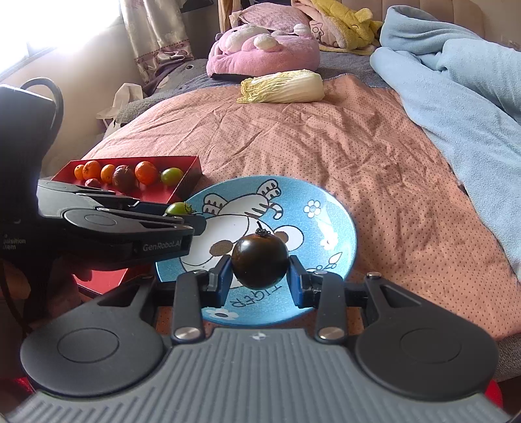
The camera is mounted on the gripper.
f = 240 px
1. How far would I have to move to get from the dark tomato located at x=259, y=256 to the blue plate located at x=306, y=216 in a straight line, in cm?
around 16.7 centimetres
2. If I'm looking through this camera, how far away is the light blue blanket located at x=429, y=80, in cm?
around 33.7 centimetres
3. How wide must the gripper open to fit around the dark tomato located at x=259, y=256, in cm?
around 3.3 centimetres
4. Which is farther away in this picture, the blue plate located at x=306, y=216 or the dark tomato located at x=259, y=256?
the blue plate
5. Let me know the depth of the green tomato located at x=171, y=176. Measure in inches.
around 13.3 inches
